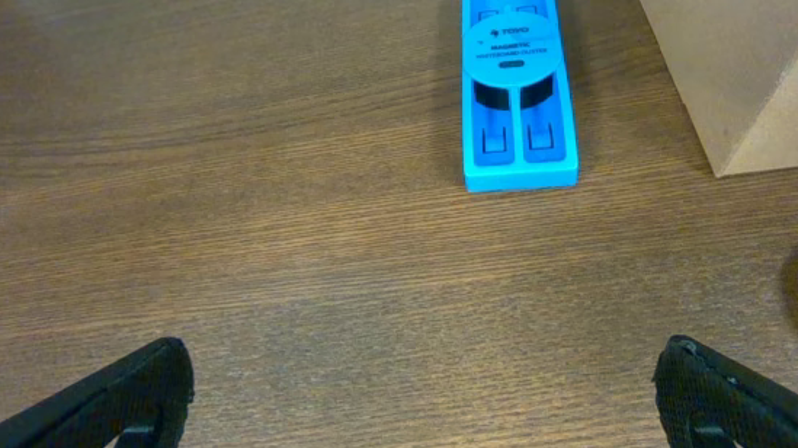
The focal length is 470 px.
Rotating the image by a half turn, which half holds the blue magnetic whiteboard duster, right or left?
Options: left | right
left
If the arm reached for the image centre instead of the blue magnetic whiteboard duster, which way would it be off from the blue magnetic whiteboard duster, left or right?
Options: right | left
left
